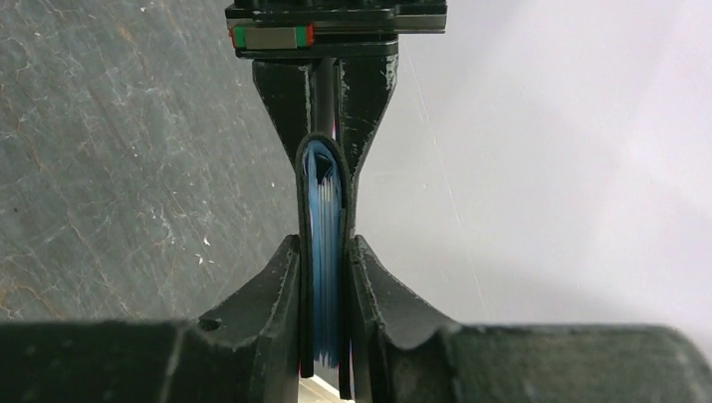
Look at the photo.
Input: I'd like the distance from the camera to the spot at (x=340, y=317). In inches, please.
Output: 4.9 inches
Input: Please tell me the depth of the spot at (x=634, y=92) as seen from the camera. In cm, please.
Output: 67.9 centimetres
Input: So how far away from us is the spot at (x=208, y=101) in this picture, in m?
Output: 0.537 metres
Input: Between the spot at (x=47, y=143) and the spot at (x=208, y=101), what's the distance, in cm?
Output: 24.9 centimetres
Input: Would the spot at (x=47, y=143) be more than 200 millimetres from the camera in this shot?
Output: yes
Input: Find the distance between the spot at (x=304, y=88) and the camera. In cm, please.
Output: 16.2 centimetres
